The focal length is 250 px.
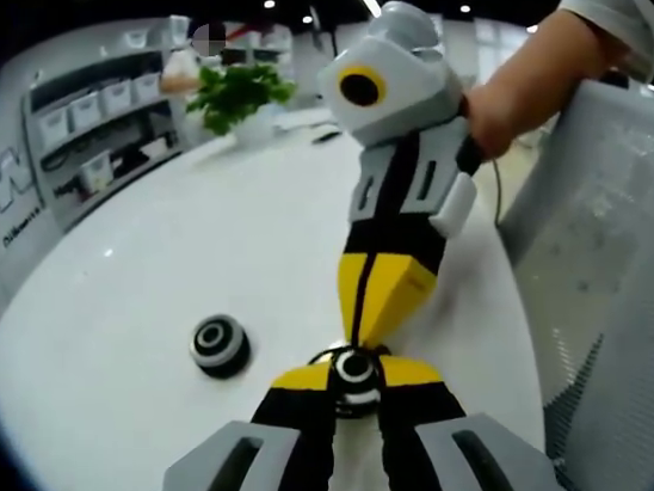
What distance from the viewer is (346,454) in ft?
0.316

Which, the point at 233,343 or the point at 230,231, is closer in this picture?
the point at 233,343

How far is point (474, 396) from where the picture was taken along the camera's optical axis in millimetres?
106

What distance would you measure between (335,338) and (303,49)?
5424 millimetres

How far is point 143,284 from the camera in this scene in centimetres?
24.1

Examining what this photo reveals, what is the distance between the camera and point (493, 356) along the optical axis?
122 millimetres

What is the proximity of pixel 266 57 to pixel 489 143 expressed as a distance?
4.325 m

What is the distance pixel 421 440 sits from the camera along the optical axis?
46 millimetres

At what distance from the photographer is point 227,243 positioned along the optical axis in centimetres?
28.4

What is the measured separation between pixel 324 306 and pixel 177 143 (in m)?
2.910

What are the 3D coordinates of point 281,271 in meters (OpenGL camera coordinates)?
(-0.041, -0.023, -0.225)

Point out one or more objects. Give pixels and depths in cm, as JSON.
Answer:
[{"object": "held wheel", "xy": [355, 378], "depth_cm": 11.7}]

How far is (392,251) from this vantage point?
11.9 centimetres

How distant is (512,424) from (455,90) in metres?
0.195

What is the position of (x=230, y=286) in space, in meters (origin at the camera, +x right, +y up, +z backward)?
(-0.088, -0.037, -0.219)

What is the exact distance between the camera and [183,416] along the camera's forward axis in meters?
0.118

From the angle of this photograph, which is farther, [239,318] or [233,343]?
[239,318]

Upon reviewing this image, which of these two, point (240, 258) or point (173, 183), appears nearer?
point (240, 258)
